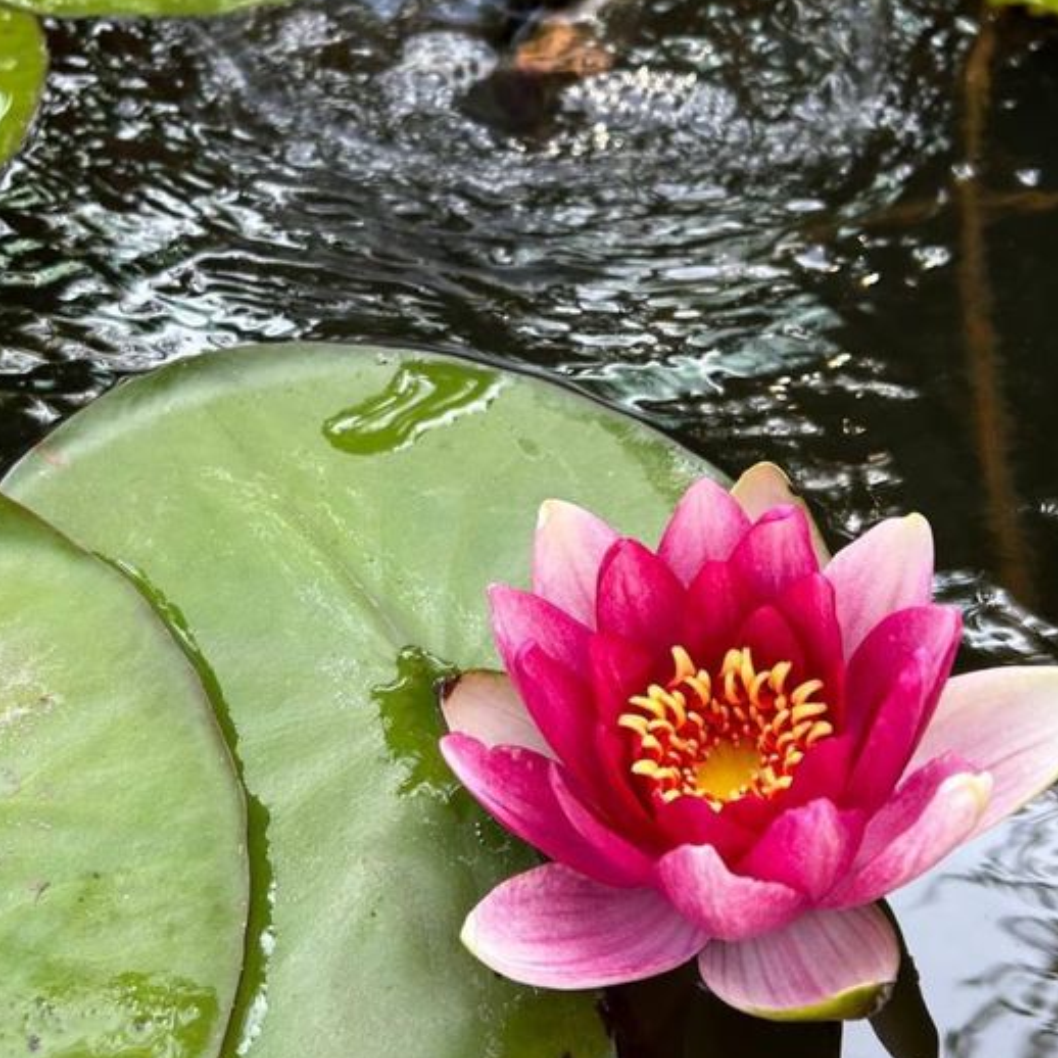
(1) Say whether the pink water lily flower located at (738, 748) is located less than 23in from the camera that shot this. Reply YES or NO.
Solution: YES
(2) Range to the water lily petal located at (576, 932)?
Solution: 36.9cm
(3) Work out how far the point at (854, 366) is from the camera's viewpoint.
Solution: 52.4cm
